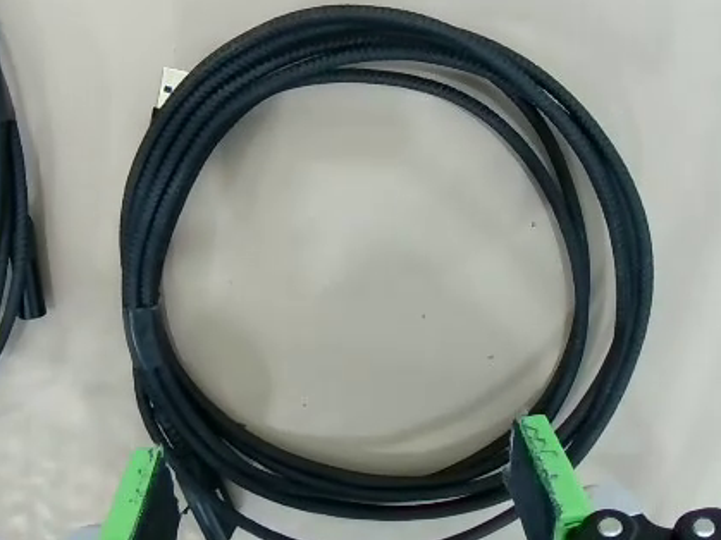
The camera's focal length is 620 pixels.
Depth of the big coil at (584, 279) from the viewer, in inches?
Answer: 7 in
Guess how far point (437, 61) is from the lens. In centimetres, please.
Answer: 16 cm
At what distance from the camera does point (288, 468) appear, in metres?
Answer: 0.20 m
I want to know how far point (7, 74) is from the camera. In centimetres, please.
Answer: 17 cm
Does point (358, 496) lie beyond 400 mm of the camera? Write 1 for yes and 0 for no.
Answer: 0
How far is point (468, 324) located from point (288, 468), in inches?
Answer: 3 in
